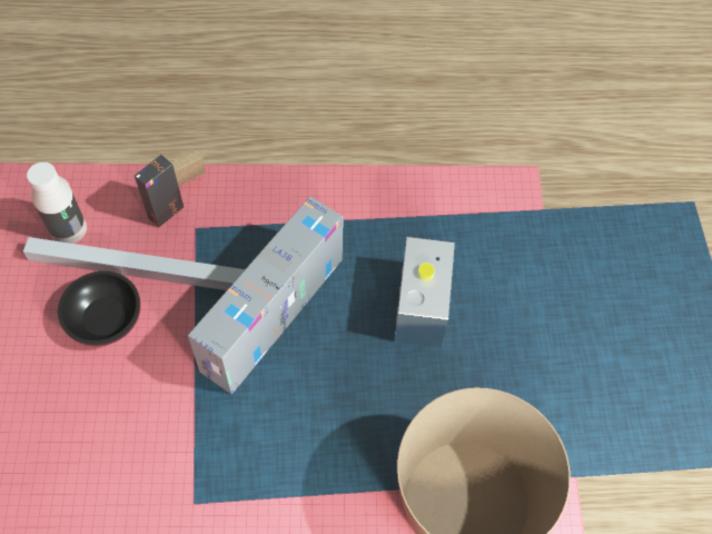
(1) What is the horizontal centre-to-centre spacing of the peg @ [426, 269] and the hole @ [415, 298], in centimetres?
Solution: 3
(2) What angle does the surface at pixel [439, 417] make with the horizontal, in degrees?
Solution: 83
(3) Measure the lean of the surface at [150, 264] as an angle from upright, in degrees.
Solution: 88
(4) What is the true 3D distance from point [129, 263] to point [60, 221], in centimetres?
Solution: 9
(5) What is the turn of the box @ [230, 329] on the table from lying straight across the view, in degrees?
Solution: 55
